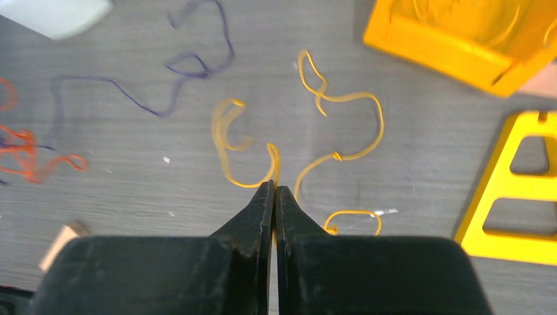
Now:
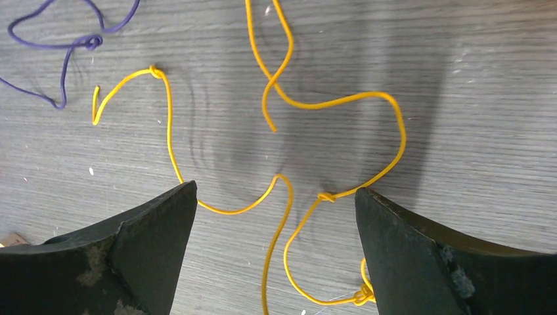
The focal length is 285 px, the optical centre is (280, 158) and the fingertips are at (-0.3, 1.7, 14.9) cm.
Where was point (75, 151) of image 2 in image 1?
[158, 146]
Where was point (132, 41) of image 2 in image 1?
[220, 79]
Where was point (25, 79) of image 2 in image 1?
[141, 100]
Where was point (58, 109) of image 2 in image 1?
[157, 118]
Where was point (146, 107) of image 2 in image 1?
[220, 115]
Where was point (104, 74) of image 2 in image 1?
[197, 97]
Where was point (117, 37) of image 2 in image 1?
[212, 76]
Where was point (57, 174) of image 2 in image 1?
[137, 165]
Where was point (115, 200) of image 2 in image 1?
[178, 181]
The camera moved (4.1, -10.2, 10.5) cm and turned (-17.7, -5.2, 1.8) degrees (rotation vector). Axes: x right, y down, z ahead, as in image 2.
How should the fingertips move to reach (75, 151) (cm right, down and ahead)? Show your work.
In image 1: (158, 146)
Lens distortion: small
Without the rotation = (158, 146) rotated by (17.7, 5.2, -1.8) degrees = (180, 59)
Parallax in x = 180 - 75 = 105 px
Pixels from centre = 180 - 280 = -100 px
Depth = (focal length × move right - pixels from centre × move ahead) / parallax = (285 × 4.1 - (-100) × 10.5) / 105 = (1168.5 - (-1050)) / 105 = 2218.5 / 105 = 21.1 cm
Right of the camera ≈ -15.4 cm
Down from the camera ≈ -0.5 cm
From the fingertips = (right, down, depth) - fingertips = (-15.4, -0.5, 21.1) - (-0.3, 1.7, 14.9) = (-15.1, -2.2, 6.2) cm
Is that point where the fingertips would close? no
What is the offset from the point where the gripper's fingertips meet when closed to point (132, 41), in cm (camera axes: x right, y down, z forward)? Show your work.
In image 1: (220, 79)
Lens distortion: small
Without the rotation = (220, 79) rotated by (17.7, 5.2, -1.8) degrees = (236, -24)
Parallax in x = 236 - 132 = 104 px
Pixels from centre = 236 - 280 = -44 px
Depth = (focal length × move right - pixels from centre × move ahead) / parallax = (285 × 4.1 - (-44) × 10.5) / 104 = (1168.5 - (-462)) / 104 = 1630.5 / 104 = 15.7 cm
Right of the camera = (x - centre x) × depth / focal length = (132 - 280) × 15.7 / 285 = -8.2 cm
Down from the camera = (y - centre y) × depth / focal length = (41 - 158) × 15.7 / 285 = -6.4 cm
From the fingertips = (right, down, depth) - fingertips = (-8.2, -6.4, 15.7) - (-0.3, 1.7, 14.9) = (-7.9, -8.1, 0.8) cm
Is that point where the fingertips would close? no
